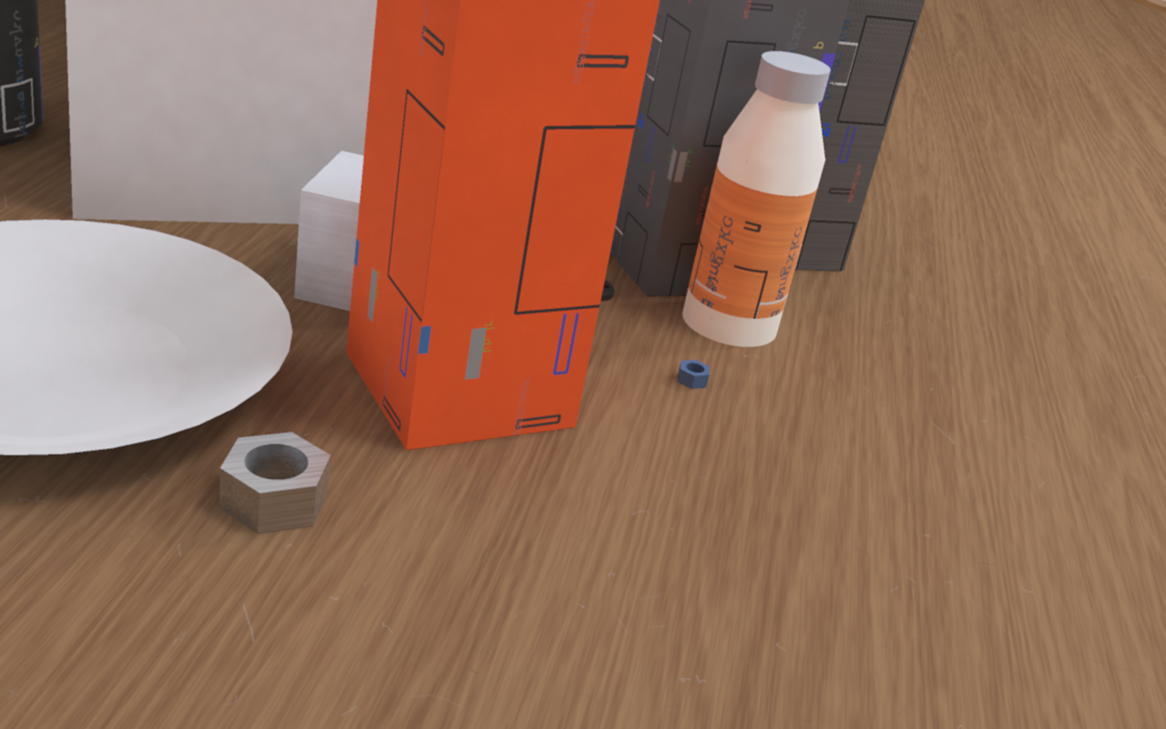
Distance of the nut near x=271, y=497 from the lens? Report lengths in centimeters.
41.2 cm.

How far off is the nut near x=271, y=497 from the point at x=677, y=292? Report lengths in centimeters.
27.1 cm.

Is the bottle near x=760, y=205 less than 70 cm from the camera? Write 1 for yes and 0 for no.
1

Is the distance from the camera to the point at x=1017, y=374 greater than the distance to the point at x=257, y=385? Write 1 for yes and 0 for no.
1

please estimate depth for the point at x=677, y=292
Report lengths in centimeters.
62.5 cm.

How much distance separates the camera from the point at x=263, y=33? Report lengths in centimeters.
57.2 cm.

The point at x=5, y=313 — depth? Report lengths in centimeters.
50.2 cm.

